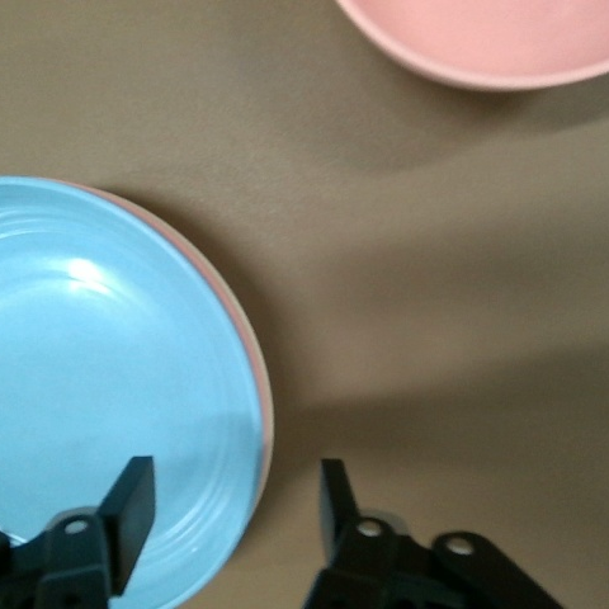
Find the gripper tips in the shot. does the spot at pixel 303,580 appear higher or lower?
Lower.
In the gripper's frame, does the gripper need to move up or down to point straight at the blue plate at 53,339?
Up.
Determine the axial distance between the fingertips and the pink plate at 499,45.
0.023 m.
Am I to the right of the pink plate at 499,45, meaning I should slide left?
No.
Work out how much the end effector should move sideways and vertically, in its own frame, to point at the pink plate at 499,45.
0.091 m to the right and 0.150 m up.
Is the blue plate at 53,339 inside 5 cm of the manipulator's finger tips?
No.
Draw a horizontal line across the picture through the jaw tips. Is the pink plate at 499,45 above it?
Yes.
